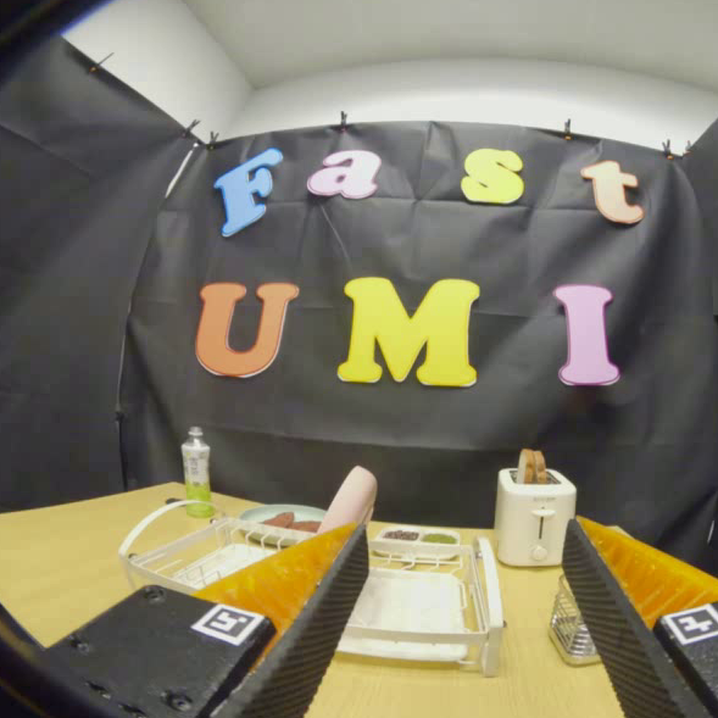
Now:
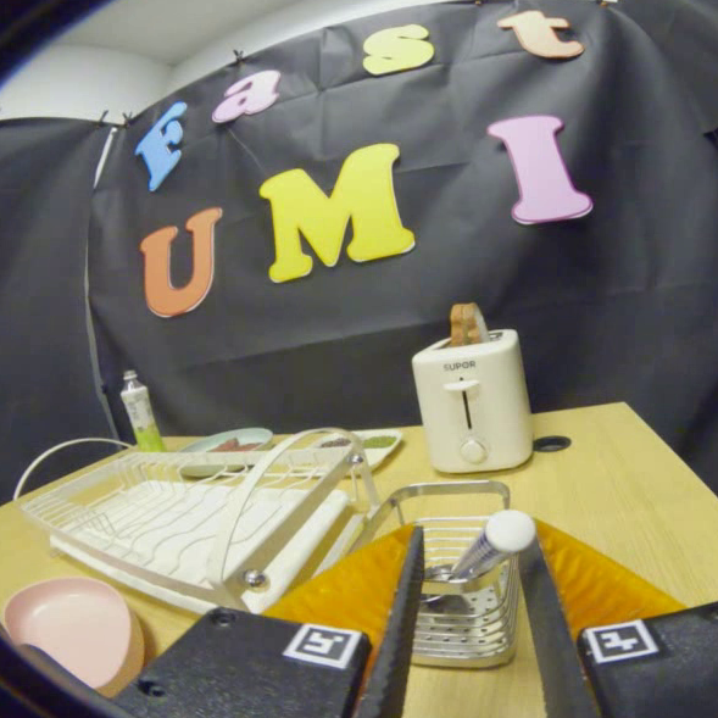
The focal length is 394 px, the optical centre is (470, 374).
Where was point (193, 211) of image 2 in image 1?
[267, 278]
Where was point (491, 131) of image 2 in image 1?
[556, 293]
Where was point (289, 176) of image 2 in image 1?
[376, 283]
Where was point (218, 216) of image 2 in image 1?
[294, 295]
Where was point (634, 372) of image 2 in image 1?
[617, 505]
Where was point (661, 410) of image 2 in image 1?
[638, 533]
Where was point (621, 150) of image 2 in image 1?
[648, 326]
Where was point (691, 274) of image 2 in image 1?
[677, 433]
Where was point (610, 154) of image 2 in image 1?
[639, 329]
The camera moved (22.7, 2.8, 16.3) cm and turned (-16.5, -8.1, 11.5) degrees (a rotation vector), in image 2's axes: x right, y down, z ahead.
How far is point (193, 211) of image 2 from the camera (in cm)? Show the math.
Same point in image 1: (267, 278)
Lens distortion: too large to triangulate
Estimated depth ≈ 73.4 cm
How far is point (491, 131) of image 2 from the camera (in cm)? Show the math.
Same point in image 1: (556, 293)
Lens distortion: too large to triangulate
Estimated depth ≈ 66.6 cm
